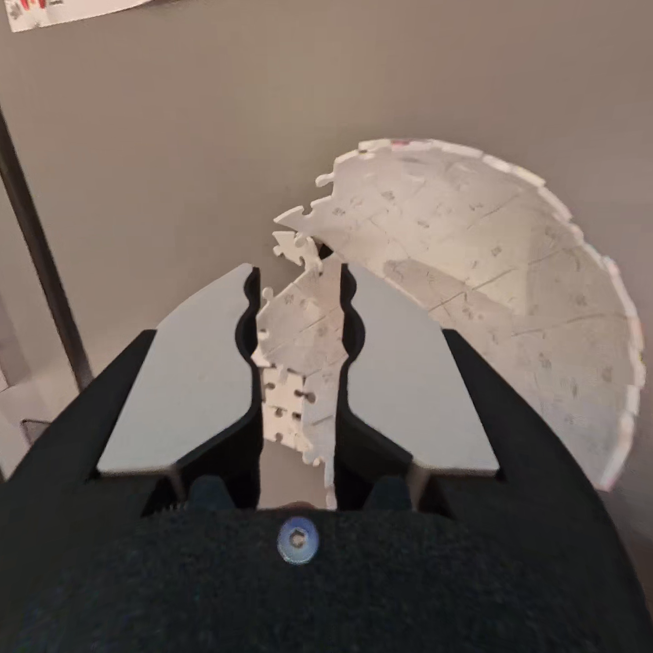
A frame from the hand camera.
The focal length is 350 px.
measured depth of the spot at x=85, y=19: 17 centimeters.
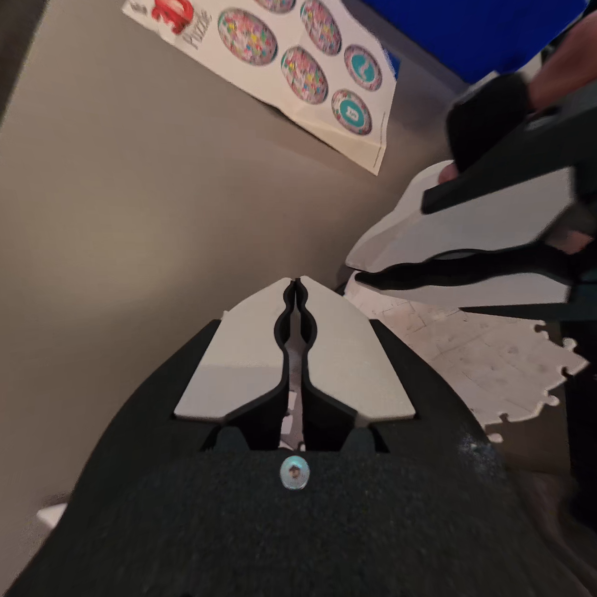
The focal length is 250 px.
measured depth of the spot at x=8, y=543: 11 centimeters.
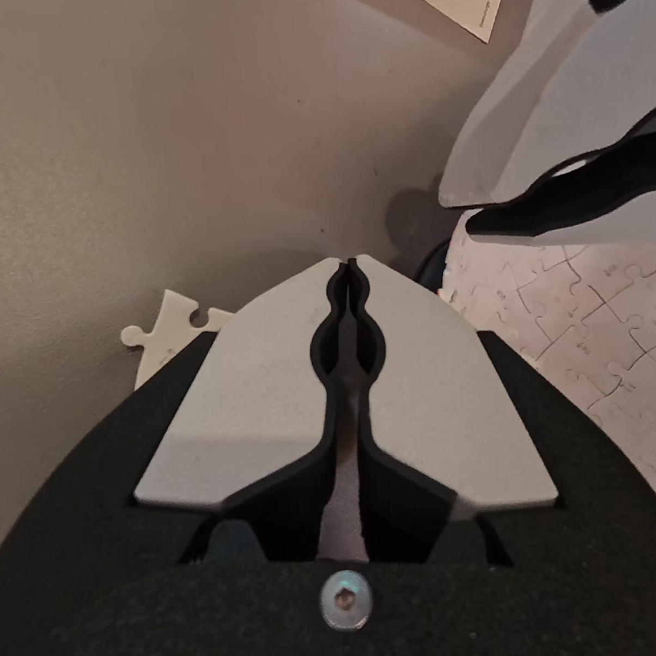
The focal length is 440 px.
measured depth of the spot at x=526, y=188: 10 centimeters.
